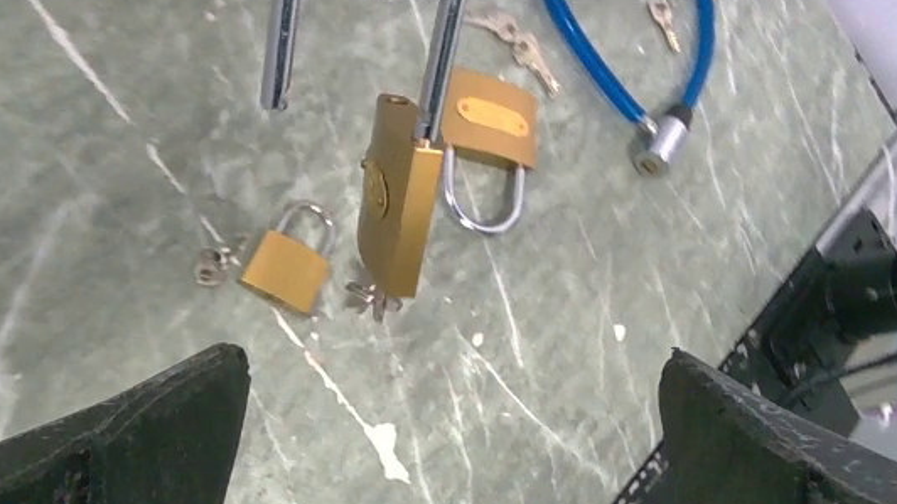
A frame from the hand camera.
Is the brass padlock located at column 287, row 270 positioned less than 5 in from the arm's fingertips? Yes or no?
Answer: No
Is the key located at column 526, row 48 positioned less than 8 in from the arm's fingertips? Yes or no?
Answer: No
